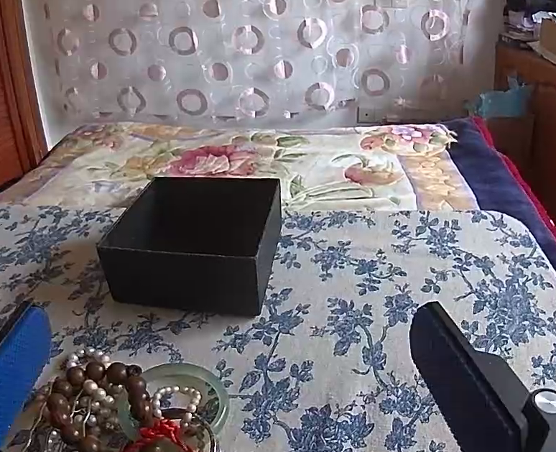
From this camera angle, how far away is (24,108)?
4.337 feet

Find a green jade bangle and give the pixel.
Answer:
[218,394]

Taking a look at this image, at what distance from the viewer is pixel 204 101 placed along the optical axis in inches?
86.28

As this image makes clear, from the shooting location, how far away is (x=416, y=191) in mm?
1108

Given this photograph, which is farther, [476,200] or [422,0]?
[422,0]

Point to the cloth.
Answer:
[405,308]

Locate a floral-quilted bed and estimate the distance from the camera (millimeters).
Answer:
[269,151], 1374 millimeters

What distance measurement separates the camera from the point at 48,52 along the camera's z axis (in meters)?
2.050

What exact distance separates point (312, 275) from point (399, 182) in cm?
84.3

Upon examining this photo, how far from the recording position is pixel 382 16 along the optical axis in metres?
1.936

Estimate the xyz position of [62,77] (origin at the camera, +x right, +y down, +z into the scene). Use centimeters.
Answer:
(-117.5, -80.7, 212.7)

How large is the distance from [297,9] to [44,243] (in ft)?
6.170

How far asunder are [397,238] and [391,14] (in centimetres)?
187.0

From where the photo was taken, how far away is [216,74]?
211.8cm

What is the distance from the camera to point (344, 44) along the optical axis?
2.027m

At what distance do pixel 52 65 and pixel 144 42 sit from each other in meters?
0.571

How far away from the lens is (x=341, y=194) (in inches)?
44.09

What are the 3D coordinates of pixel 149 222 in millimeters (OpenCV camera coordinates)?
(-123, -2, 411)

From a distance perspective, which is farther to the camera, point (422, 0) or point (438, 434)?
point (422, 0)

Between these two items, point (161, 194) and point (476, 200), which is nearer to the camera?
point (161, 194)
